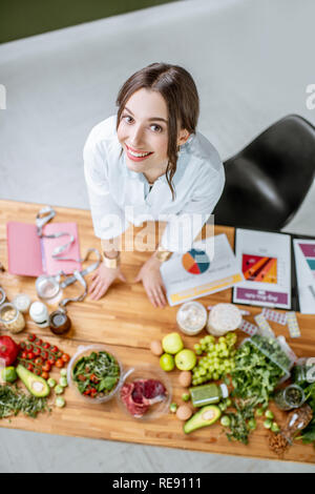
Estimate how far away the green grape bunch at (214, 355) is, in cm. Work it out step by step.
Edge pixels: (208, 335), (208, 383)
True span ≈ 16.4 cm
Span in pixels = 383 - 335 = 48 px
Focal length ≈ 400 px
Depth = focal length × true span / span in pixels = 400 × 16.4 / 48 = 136.7 cm
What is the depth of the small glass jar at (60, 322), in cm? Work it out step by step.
Edge pixels: (60, 309), (60, 335)
True span ≈ 9.2 cm
Span in pixels = 335 - 309 = 26 px
Depth = focal length × true span / span in pixels = 400 × 9.2 / 26 = 141.5 cm
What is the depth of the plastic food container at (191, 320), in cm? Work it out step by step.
Edge pixels: (192, 300), (192, 335)
True span ≈ 12.3 cm
Span in pixels = 335 - 300 = 35 px
Depth = focal length × true span / span in pixels = 400 × 12.3 / 35 = 140.6 cm
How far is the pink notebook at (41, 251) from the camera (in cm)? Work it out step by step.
Edge pixels: (7, 249), (79, 249)
True span ≈ 27.0 cm
Span in pixels = 79 - 7 = 72 px
Depth = focal length × true span / span in pixels = 400 × 27.0 / 72 = 150.0 cm
